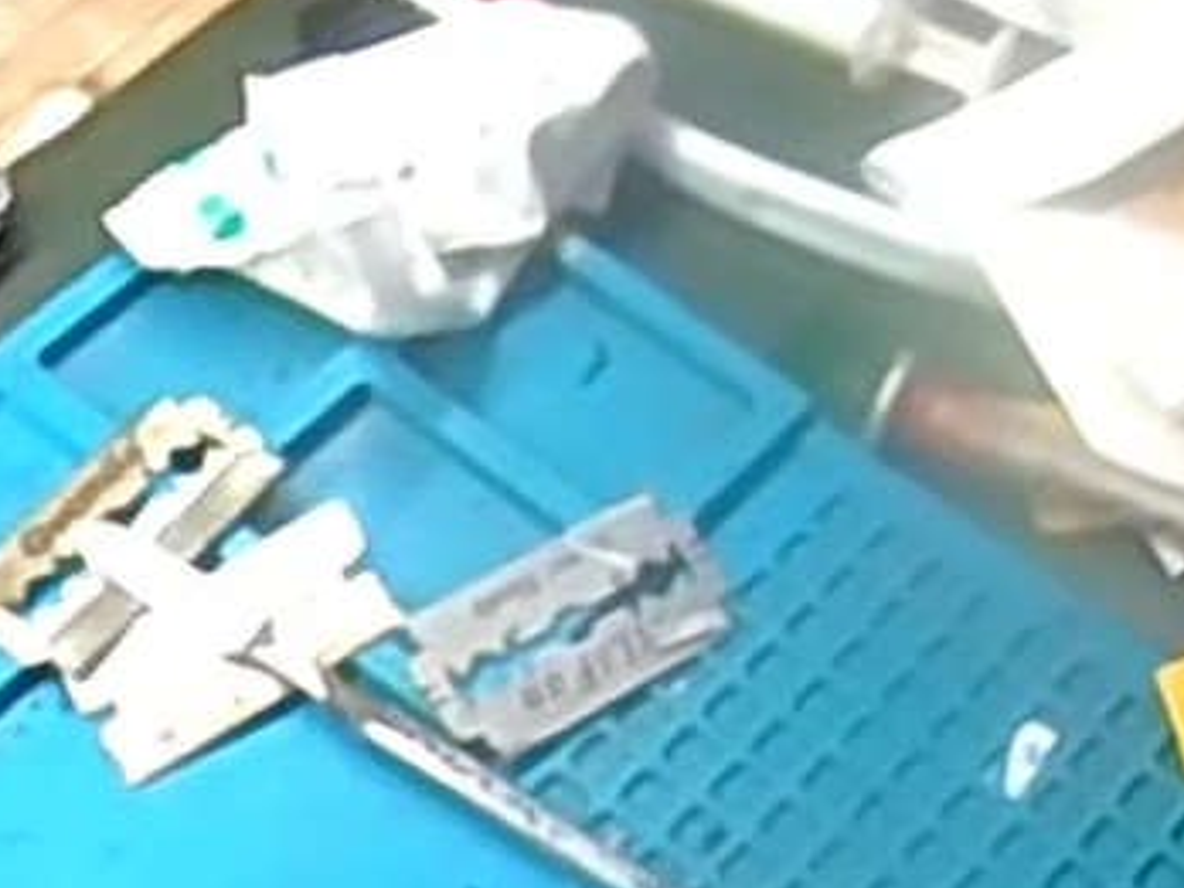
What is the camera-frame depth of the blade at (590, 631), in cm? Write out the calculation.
Edge pixels: (430, 709), (709, 551)
Physical size across the view ≈ 4.1 cm
Size in pixels = √((709 - 430)² + (709 - 551)²) = 321 px
Focal length ≈ 2700 px
Distance from the camera = focal length × physical size / size in pixels = 2700 × 4.1 / 321 = 34.5 cm
